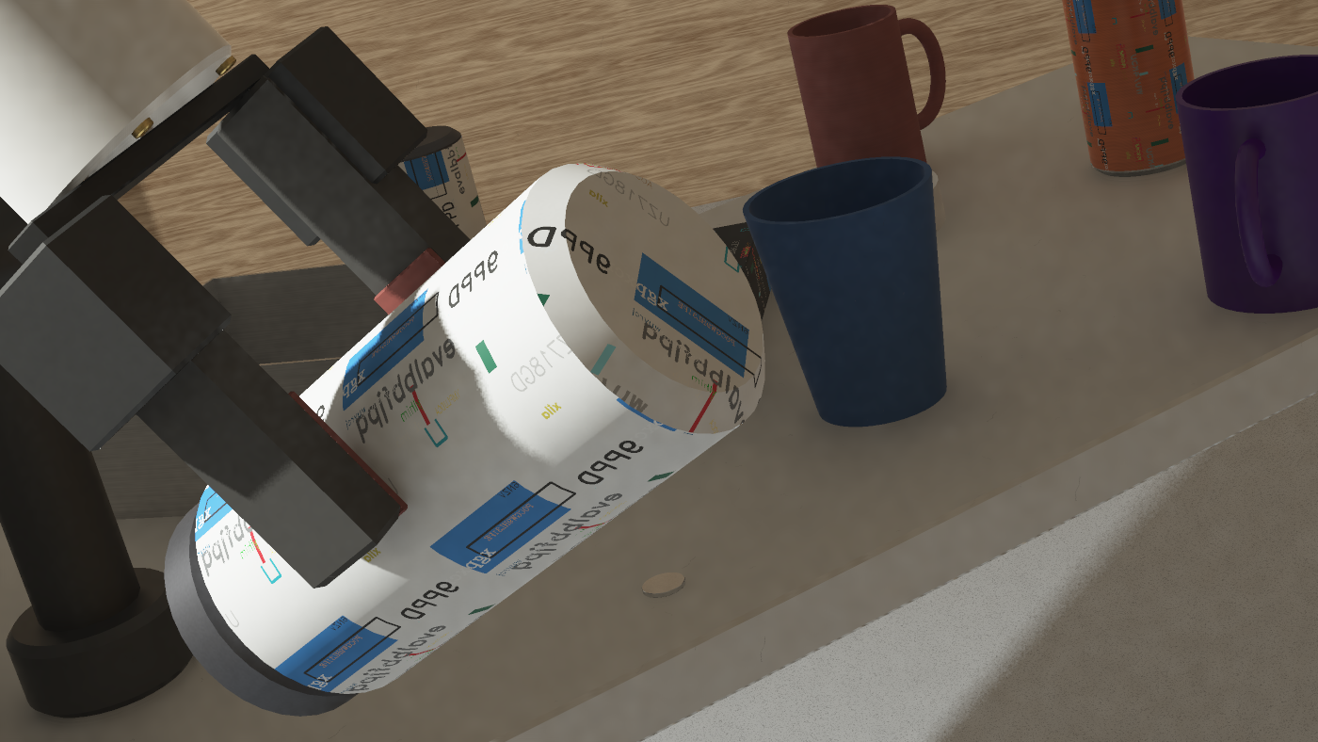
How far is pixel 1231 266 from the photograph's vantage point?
1.011 metres

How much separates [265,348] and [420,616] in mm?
780

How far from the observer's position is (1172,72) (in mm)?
1222

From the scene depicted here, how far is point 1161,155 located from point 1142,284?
0.178 meters

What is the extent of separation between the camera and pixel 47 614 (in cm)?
90.8

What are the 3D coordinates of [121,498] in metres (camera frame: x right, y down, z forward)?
(-0.277, 0.066, 1.113)

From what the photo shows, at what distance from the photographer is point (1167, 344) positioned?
1003mm

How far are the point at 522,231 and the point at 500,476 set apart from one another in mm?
50

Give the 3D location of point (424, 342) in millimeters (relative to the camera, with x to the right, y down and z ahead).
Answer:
(-47, -6, 434)

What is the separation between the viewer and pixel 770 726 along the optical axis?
2.231m

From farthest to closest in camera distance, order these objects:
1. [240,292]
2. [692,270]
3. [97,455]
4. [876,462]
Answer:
[240,292]
[97,455]
[876,462]
[692,270]

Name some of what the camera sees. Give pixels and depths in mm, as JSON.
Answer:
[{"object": "coin", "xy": [664, 585], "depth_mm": 888}, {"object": "cup", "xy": [858, 284], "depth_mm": 962}]

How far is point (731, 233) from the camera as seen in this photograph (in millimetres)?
1207

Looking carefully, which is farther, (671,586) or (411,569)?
(671,586)

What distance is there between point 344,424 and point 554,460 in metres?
0.052

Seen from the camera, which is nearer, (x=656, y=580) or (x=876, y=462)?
(x=656, y=580)

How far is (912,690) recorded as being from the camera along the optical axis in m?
2.230

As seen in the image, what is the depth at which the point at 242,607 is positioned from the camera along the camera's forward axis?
0.474 metres
